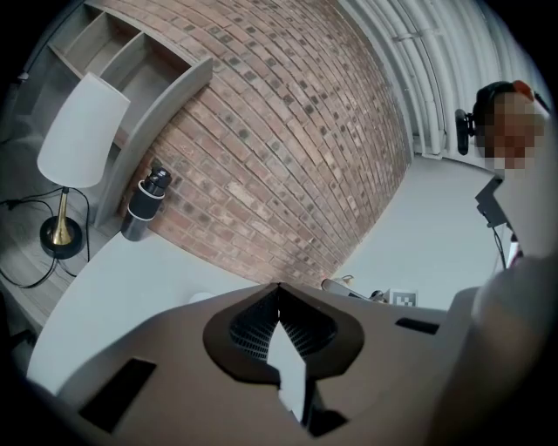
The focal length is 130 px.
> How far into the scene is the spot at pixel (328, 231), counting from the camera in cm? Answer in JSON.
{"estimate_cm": 79.5}
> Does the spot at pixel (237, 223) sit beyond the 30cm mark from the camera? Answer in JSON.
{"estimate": true}
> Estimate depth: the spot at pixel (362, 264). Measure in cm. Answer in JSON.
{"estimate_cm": 95.3}
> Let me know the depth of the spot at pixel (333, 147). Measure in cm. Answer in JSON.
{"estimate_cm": 58.2}
